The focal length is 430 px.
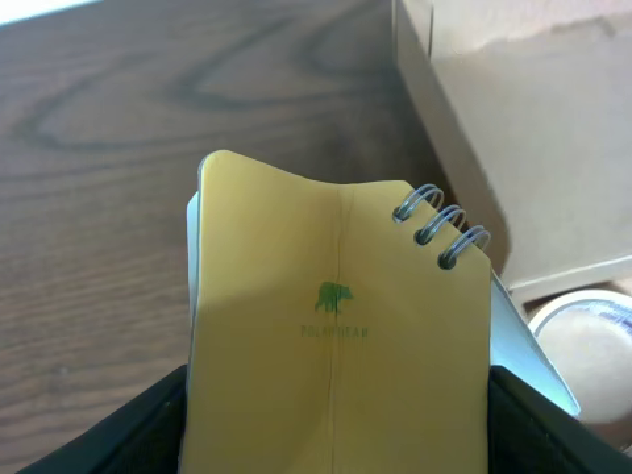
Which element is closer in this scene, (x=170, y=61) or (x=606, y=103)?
(x=606, y=103)

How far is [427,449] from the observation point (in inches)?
3.14

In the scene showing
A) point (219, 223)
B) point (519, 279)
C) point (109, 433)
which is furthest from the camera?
point (519, 279)

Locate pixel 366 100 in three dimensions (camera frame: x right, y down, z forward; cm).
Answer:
(3.5, -9.4, 29.4)

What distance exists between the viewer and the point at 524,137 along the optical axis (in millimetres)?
186

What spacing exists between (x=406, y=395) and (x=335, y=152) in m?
0.222

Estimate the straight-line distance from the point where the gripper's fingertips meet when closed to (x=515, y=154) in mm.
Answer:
139

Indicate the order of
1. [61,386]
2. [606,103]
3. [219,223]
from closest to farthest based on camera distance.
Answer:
[219,223] → [606,103] → [61,386]

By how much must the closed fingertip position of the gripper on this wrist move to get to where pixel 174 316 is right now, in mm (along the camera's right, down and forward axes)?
(-90, 15, 169)

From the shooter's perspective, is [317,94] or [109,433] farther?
[317,94]

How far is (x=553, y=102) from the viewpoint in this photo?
0.195 meters

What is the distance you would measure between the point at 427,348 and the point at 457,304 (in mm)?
11

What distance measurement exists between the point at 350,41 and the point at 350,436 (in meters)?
0.291

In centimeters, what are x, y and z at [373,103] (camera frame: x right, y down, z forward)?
(4.0, -9.2, 29.3)

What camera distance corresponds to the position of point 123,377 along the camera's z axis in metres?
0.256

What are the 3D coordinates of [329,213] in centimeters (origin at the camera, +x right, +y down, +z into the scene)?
(0.3, -0.5, 9.1)

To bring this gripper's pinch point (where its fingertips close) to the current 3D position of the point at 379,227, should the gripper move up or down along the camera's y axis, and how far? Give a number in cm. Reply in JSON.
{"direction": "up", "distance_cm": 3.6}

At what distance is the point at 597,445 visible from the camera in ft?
0.193

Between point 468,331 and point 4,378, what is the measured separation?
0.288m

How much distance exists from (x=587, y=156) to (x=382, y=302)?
0.146 metres

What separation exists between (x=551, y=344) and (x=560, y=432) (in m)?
0.201

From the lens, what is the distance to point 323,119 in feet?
0.961

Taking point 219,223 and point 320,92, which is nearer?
point 219,223

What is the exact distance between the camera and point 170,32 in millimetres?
325

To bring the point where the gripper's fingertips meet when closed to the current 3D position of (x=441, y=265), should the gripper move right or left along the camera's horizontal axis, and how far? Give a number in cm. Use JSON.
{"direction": "right", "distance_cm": 2.2}

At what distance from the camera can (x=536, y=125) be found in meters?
0.189

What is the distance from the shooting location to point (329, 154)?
11.22 inches
